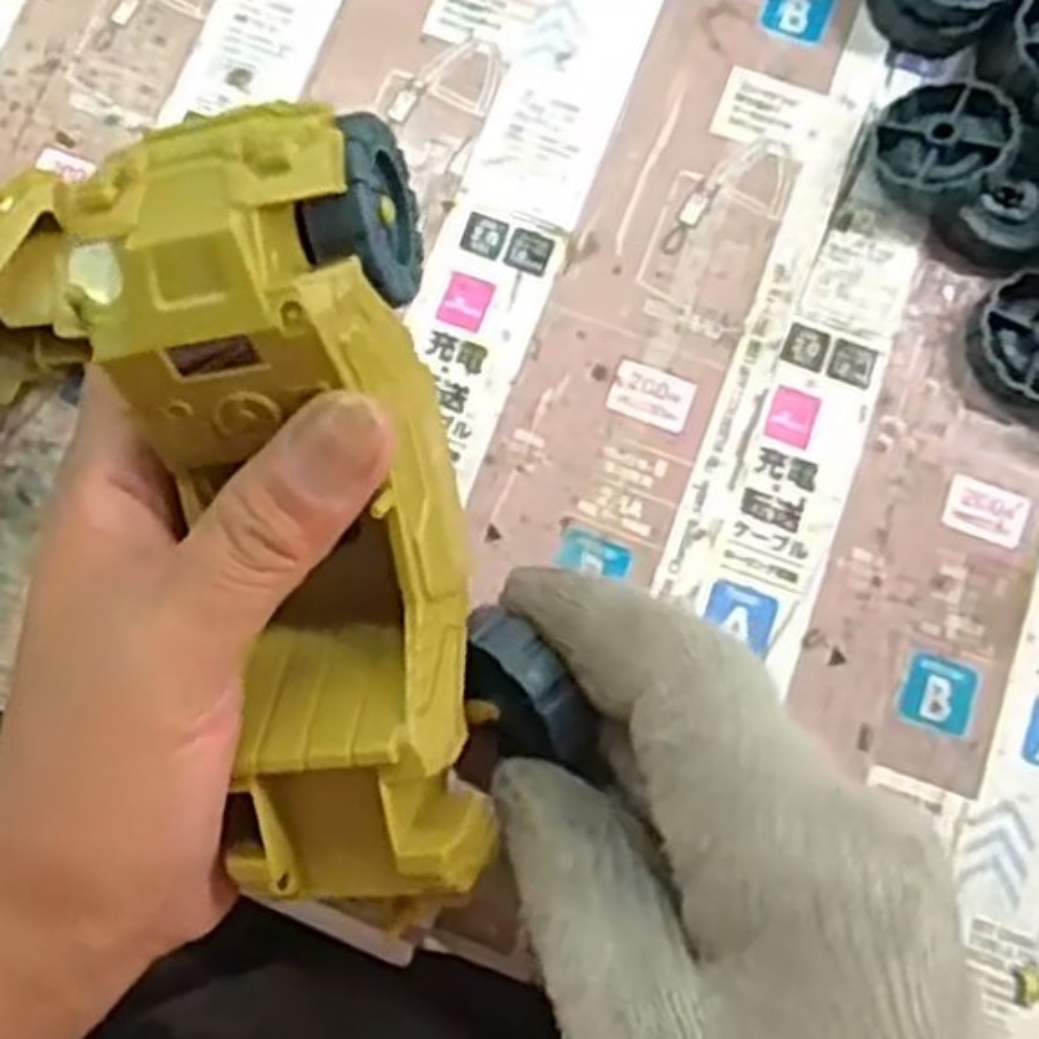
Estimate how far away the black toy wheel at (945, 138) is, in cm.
37.5
